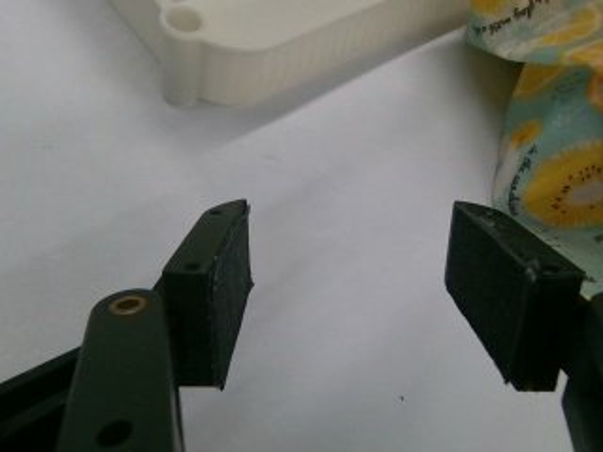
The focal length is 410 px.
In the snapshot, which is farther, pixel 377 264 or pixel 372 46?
pixel 372 46

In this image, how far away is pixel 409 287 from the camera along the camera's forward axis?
171 mm

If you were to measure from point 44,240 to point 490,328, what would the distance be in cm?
13.9

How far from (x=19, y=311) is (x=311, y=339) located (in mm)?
95

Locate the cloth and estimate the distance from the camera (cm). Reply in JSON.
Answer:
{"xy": [602, 170], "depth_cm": 16.2}

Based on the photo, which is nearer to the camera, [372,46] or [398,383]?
[398,383]

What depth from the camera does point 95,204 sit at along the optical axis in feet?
0.49

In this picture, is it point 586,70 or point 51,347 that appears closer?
point 51,347

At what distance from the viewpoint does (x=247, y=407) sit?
0.13 m

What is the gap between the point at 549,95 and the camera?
182 millimetres

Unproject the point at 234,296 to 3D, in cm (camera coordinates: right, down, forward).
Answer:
(-1.5, 1.5, 8.9)

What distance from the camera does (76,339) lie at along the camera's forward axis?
129 millimetres

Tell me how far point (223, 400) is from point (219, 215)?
0.228 ft

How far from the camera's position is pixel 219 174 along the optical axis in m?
0.17

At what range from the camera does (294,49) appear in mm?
173

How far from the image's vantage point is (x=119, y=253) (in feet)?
0.47

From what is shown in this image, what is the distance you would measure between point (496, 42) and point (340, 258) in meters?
0.14

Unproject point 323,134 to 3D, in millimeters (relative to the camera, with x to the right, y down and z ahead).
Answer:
(10, -43, 195)

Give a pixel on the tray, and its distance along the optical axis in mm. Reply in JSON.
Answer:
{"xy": [277, 48], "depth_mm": 163}
